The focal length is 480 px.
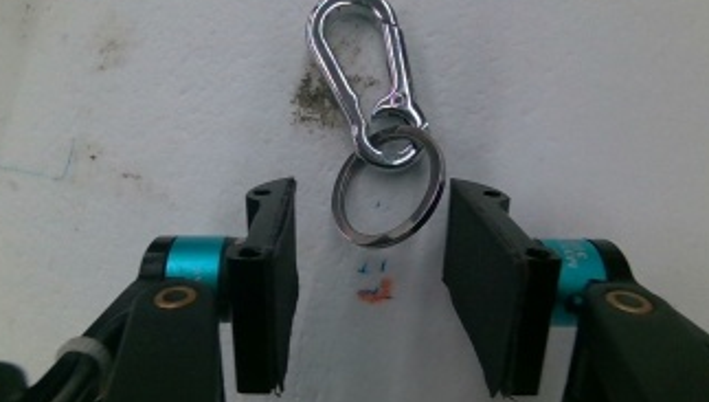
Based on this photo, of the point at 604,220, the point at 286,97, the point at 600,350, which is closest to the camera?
the point at 600,350

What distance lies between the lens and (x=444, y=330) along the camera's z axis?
0.11m

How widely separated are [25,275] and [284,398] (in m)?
0.09

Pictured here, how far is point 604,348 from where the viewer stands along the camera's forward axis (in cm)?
6.4

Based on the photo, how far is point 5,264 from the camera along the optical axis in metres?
0.14

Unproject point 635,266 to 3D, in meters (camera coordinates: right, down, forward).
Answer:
(0.061, 0.014, 0.107)

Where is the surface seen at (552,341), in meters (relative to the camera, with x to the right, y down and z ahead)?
(0.037, 0.026, 0.091)

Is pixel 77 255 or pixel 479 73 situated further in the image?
pixel 77 255

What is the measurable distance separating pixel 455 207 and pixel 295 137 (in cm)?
5.3

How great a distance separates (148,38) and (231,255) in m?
0.10

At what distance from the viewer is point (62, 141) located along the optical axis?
144mm

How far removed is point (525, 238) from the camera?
0.248 ft

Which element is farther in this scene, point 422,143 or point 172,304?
point 422,143

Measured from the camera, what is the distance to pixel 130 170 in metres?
0.14

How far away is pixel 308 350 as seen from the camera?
0.12m

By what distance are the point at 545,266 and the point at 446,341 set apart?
4.9 centimetres

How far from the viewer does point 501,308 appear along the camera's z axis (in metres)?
0.07

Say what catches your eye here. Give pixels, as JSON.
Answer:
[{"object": "carabiner keyring", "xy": [378, 119]}]
